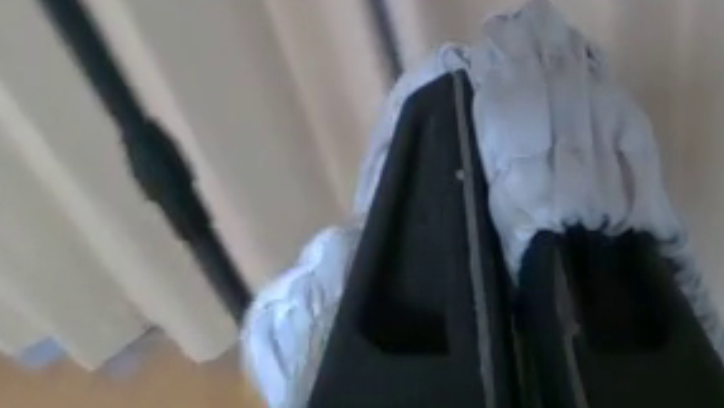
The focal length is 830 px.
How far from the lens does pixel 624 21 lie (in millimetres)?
707

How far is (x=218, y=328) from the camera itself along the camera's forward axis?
1308mm

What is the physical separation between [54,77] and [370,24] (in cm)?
35.6

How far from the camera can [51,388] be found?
1411 millimetres

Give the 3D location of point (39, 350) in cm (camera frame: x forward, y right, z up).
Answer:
(145.1, -54.4, -24.5)

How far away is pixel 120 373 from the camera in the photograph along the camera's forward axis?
1.40 m

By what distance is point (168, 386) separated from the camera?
1.36 meters

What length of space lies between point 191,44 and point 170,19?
1.49 inches

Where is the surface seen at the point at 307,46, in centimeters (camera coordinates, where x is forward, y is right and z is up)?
(82.8, -5.5, 16.0)

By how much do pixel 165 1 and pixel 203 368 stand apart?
76.4 centimetres

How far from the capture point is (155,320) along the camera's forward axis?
133.2 centimetres

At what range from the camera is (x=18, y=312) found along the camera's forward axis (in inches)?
52.95

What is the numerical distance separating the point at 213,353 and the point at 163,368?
3.83 inches

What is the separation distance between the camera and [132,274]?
1181 millimetres

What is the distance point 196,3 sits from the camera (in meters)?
0.77

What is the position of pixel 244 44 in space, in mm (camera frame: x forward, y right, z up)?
(831, -119, 162)
